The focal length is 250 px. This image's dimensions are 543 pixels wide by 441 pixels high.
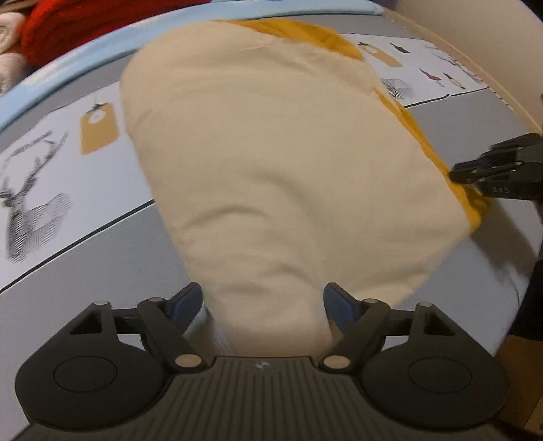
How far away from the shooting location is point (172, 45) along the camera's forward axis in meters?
0.21

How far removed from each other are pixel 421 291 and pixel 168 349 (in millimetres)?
216

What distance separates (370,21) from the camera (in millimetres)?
659

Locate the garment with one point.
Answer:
(272, 152)

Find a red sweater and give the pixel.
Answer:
[85, 24]

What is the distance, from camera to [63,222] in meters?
0.21

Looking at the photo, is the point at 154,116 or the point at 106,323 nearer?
the point at 106,323

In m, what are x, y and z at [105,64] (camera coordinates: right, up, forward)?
(-0.358, 0.363, 0.394)

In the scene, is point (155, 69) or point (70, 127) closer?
point (155, 69)

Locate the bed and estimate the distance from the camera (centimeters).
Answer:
(102,257), 19.6 centimeters

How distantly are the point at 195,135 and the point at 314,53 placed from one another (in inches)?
7.85

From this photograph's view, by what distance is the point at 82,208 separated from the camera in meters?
0.22

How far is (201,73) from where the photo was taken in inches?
7.42

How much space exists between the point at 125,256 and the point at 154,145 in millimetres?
100

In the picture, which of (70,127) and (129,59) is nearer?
(70,127)

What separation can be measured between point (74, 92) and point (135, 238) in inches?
15.93

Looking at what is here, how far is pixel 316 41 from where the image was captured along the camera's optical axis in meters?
0.26

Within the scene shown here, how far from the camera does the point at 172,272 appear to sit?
7.72 inches

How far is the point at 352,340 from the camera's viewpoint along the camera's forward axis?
0.232 feet

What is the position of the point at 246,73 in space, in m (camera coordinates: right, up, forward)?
(-0.017, 0.137, 0.196)
